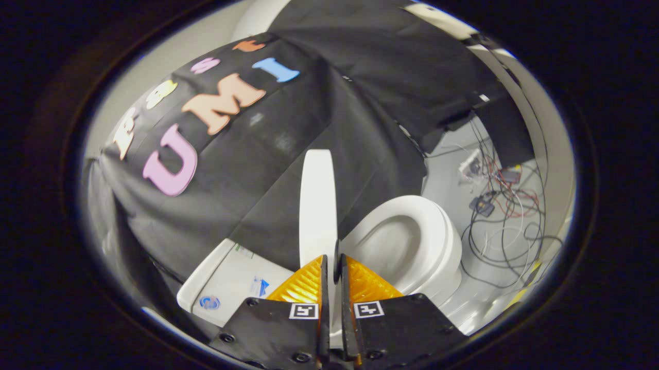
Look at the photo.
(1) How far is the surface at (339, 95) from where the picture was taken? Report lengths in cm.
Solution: 83.3 cm
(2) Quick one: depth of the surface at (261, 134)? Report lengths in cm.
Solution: 66.7 cm
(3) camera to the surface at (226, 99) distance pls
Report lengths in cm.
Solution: 56.5 cm
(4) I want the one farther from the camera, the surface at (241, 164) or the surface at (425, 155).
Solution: the surface at (425, 155)
